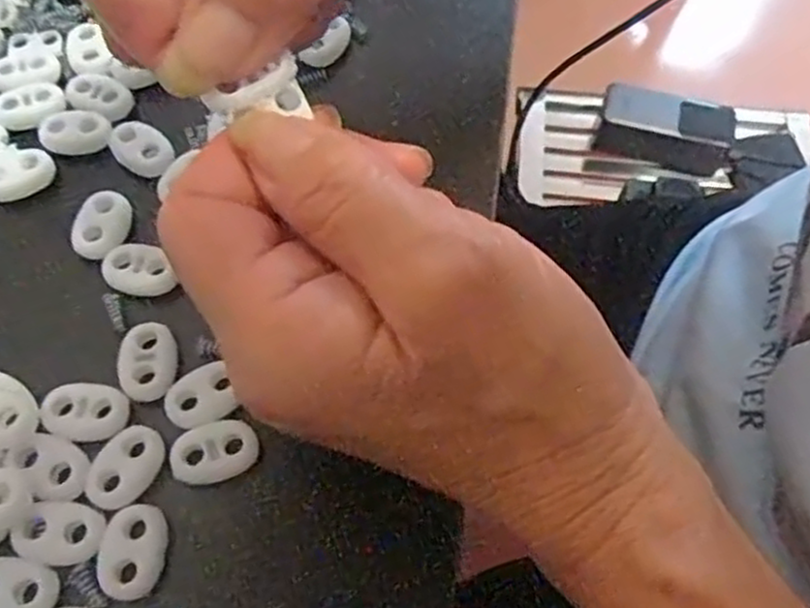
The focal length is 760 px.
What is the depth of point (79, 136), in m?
0.244
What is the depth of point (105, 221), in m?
0.228
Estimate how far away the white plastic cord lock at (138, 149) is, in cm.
24.4
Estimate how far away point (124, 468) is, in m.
0.194
